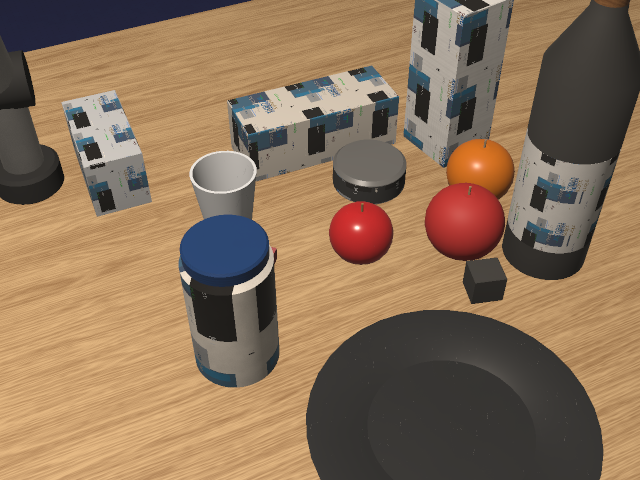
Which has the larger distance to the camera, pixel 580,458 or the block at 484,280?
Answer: block at 484,280
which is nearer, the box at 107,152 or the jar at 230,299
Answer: jar
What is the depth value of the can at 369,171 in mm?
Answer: 916
